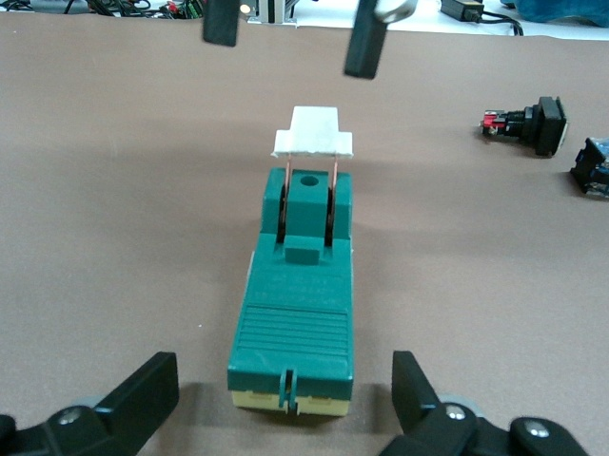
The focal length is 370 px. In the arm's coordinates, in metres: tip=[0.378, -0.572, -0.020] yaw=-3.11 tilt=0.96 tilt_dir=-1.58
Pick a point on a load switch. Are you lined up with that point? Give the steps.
Load switch: pixel (297, 309)
Where the gripper would land if lowered straight down: (284, 371)
Offset right in the picture ≈ 0.005 m
Offset up in the picture ≈ 0.003 m
Picture right, in the arm's axes = (cos(yaw), sin(yaw)) = (cos(-3.11), sin(-3.11)) = (-1.000, -0.032)
Picture up, in the arm's axes = (-sin(yaw), cos(yaw)) = (0.032, -1.000)
Move = offset right · picture right + offset up · picture up = 0.005 · (-1.000, -0.032) + 0.003 · (0.032, -1.000) = (-0.005, -0.003) m
New position = tip + move = (0.378, -0.572) + (-0.005, -0.003) = (0.373, -0.575) m
Distance to move = √((-0.005)² + (-0.003)²) = 0.006 m
Lined up (within 0.02 m)? 0.006 < 0.02, so yes
